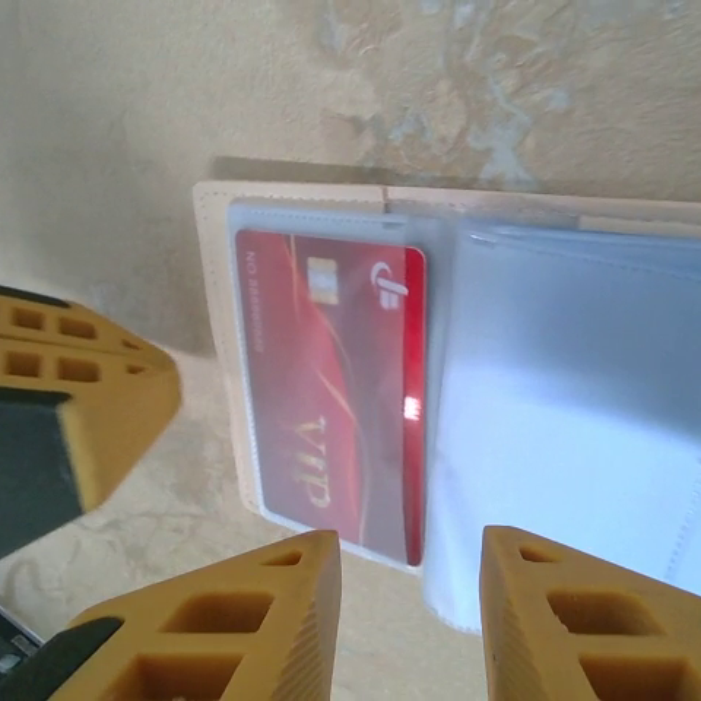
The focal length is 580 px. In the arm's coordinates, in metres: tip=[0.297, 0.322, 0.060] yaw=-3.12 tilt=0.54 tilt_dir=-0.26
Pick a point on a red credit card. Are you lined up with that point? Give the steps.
Red credit card: pixel (332, 396)
Where the gripper would land: (507, 448)
Error right in the image ~ -0.049 m
Error up in the image ~ 0.002 m
Image right, in the arm's axes = (cos(yaw), sin(yaw)) = (cos(-3.12), sin(-3.12)) = (-1.000, -0.022)
Image up, in the arm's axes = (-sin(yaw), cos(yaw)) = (0.022, -1.000)
Move = error right * image right + error up * image up = -0.049 * (-1.000, -0.022) + 0.002 * (0.022, -1.000) = (0.049, -0.001) m
Goal = tip + move = (0.297, 0.322) + (0.049, -0.001) = (0.346, 0.321) m
Length of the move = sqrt(0.049**2 + (-0.001)**2) = 0.049 m
Lined up (within 0.02 m)? 0.049 >= 0.02, so no
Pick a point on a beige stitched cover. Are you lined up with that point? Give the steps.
Beige stitched cover: pixel (215, 292)
Where the gripper would land: (507, 448)
Error right in the image ~ -0.097 m
Error up in the image ~ 0.023 m
Image right, in the arm's axes = (cos(yaw), sin(yaw)) = (cos(-3.12), sin(-3.12)) = (-1.000, -0.022)
Image up, in the arm's axes = (-sin(yaw), cos(yaw)) = (0.022, -1.000)
Move = error right * image right + error up * image up = -0.097 * (-1.000, -0.022) + 0.023 * (0.022, -1.000) = (0.098, -0.021) m
Goal = tip + move = (0.297, 0.322) + (0.098, -0.021) = (0.395, 0.301) m
Length of the move = sqrt(0.098**2 + (-0.021)**2) = 0.100 m
Lined up (within 0.02 m)? 0.100 >= 0.02, so no
